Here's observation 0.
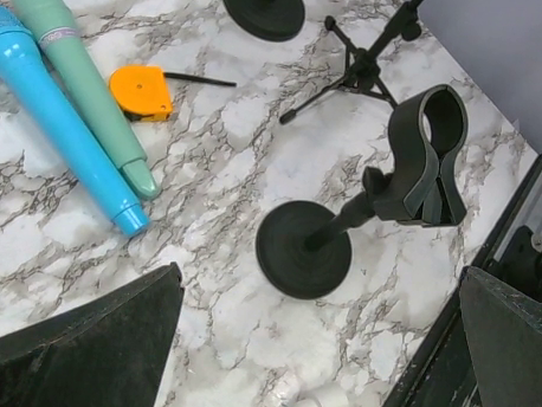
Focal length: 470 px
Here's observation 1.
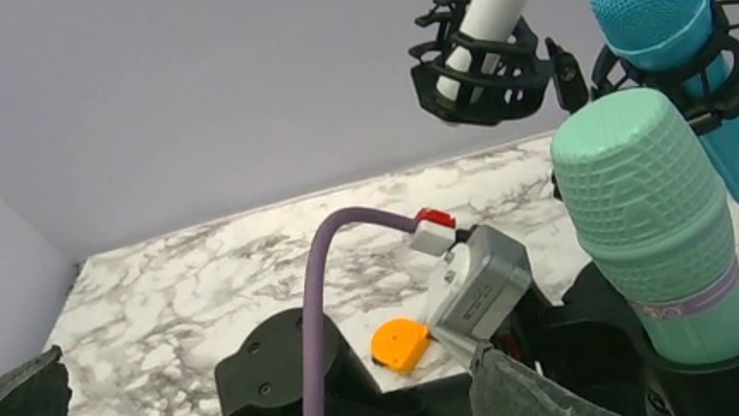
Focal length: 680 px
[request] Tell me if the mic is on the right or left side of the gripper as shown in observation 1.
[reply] right
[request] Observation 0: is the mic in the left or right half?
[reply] left
